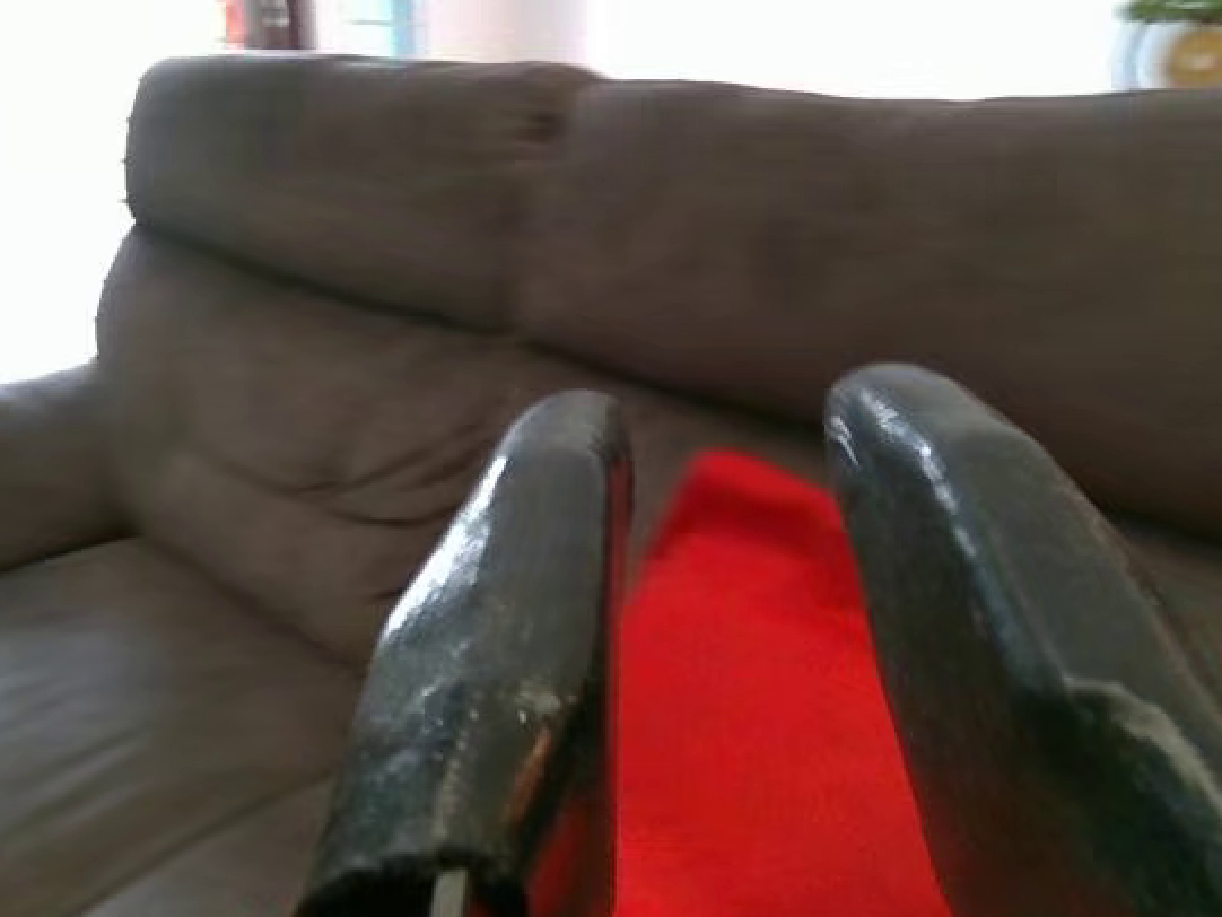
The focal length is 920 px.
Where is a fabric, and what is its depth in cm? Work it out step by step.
Position in the image: (373, 181)
Opposite edges: (318, 285), (369, 63)
Apparent span = sqrt((369 - 318)^2 + (285 - 63)^2) = 228 px
Physical span ≈ 20.1 cm
Depth = focal length * physical span / apparent span = 920 * 20.1 / 228 = 81.1 cm
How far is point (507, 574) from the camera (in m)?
0.062
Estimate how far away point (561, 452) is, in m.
0.076
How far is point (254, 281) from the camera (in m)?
0.898
